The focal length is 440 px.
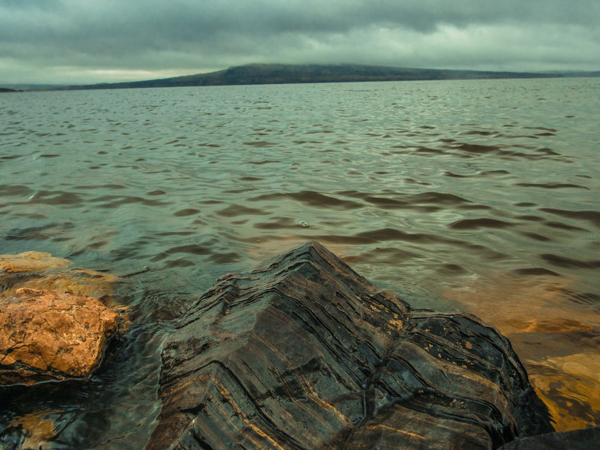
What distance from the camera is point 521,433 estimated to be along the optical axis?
9.06 feet

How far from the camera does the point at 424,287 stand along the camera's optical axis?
5029mm

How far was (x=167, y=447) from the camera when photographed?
7.36 ft

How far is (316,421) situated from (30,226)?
6566 millimetres

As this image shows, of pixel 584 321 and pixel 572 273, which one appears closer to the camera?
pixel 584 321

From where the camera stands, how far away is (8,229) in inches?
271

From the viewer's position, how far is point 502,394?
109 inches

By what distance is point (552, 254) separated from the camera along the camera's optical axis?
5.79 meters

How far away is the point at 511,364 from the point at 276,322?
5.46ft

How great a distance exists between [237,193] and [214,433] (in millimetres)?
7054

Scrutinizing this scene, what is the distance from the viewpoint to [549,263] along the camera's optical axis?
5.54 m

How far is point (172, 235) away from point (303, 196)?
3.01 metres

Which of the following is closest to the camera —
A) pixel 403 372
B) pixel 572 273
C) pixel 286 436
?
pixel 286 436

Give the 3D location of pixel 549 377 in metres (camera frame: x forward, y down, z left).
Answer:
(3.42, 1.13, -1.83)

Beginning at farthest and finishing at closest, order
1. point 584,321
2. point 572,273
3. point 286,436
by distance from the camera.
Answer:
1. point 572,273
2. point 584,321
3. point 286,436

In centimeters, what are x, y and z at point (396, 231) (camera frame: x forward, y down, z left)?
(681, 9, -145)

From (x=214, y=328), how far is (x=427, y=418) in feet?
4.65

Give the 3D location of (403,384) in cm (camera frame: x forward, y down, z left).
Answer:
(273, 96, -62)

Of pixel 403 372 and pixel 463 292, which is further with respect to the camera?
pixel 463 292

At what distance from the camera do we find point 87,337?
132 inches

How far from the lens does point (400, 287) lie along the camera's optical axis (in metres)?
5.02

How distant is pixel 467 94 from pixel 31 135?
4904 centimetres

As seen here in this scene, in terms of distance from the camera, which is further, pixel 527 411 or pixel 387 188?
pixel 387 188
